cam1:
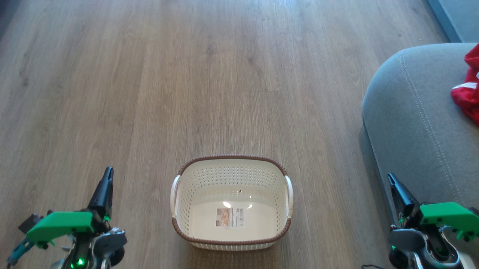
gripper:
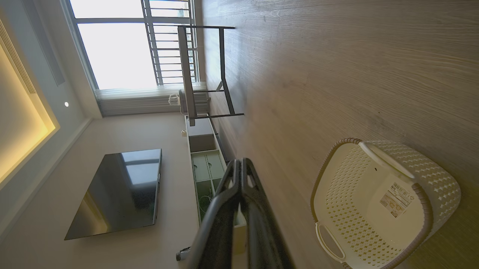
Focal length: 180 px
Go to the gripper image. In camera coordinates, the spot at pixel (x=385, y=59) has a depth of 45 cm.
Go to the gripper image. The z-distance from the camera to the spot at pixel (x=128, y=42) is 311 cm.
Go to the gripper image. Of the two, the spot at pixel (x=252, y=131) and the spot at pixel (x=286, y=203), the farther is the spot at pixel (x=252, y=131).
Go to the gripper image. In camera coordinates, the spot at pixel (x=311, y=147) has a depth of 80 cm.
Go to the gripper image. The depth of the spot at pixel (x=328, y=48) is 65 cm.
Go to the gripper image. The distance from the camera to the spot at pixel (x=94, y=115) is 331 cm.
